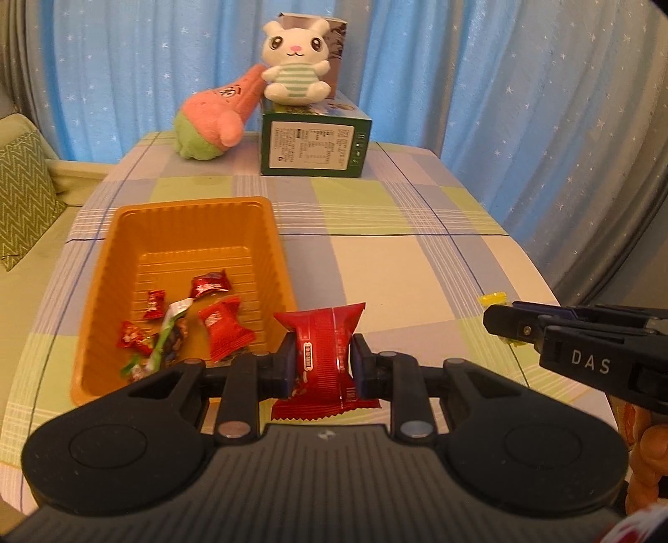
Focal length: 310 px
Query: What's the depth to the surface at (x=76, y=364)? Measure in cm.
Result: Approximately 19.3 cm
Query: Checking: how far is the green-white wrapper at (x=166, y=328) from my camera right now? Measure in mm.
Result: Approximately 284 mm
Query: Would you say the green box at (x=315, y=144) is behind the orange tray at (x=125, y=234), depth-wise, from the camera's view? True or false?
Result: True
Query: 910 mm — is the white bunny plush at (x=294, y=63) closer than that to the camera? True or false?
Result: True
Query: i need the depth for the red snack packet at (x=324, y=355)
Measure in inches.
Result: Approximately 5.2 in
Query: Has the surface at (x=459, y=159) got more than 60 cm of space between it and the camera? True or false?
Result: True
